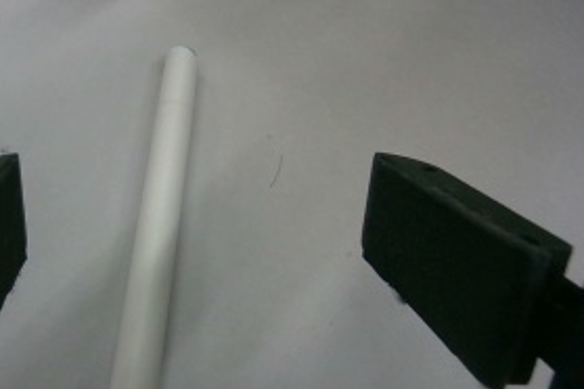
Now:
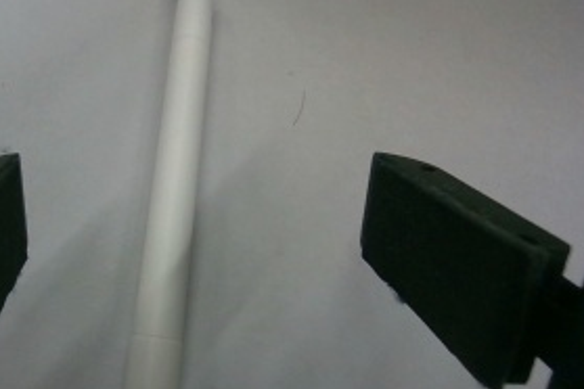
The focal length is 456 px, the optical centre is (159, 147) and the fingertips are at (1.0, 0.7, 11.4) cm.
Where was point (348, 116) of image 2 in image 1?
[323, 178]
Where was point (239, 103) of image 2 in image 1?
[220, 164]
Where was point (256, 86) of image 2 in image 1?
[236, 148]
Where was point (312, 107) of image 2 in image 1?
[290, 170]
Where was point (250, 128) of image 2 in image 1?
[229, 188]
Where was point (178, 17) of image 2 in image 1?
[165, 80]
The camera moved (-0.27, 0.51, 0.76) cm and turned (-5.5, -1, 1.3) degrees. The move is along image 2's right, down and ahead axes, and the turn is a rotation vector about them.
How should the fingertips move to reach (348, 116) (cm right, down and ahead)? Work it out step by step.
In image 1: (323, 178)
Lens distortion: small
Corrected for the turn = (323, 178) rotated by (5.5, 1, -1.3) degrees = (332, 130)
Disparity in x = 332 - 348 = -16 px
Pixels from centre = 332 - 159 = 173 px
Depth = (focal length * move right - pixels from centre * move ahead) / disparity = (456 * (-0.27) - 173 * 0.76) / (-16) = (-123.12 - 131.48) / (-16) = -254.6 / (-16) = 15.9 cm
Right of the camera = (x - centre x) * depth / focal length = (348 - 159) * 15.9 / 456 = 6.6 cm
Down from the camera = (y - centre y) * depth / focal length = (116 - 147) * 15.9 / 456 = -1.1 cm
From the fingertips = (right, down, depth) - fingertips = (6.6, -1.1, 15.9) - (1.0, 0.7, 11.4) = (5.6, -1.8, 4.5) cm
Would the fingertips close on that exact spot? no
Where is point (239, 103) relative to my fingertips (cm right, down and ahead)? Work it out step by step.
In image 1: (220, 164)
Lens distortion: small
Corrected for the turn = (220, 164) rotated by (5.5, 1, -1.3) degrees = (228, 119)
Disparity in y = 119 - 103 = 16 px
Pixels from centre = 119 - 147 = -28 px
Depth = (focal length * move down - pixels from centre * move ahead) / disparity = (456 * 0.51 - (-28) * 0.76) / 16 = (232.56 - (-21.28)) / 16 = 253.84 / 16 = 15.9 cm
Right of the camera = (x - centre x) * depth / focal length = (239 - 159) * 15.9 / 456 = 2.8 cm
Down from the camera = (y - centre y) * depth / focal length = (103 - 147) * 15.9 / 456 = -1.5 cm
From the fingertips = (right, down, depth) - fingertips = (2.8, -1.5, 15.9) - (1.0, 0.7, 11.4) = (1.8, -2.2, 4.5) cm
Would the fingertips close on that exact spot? no
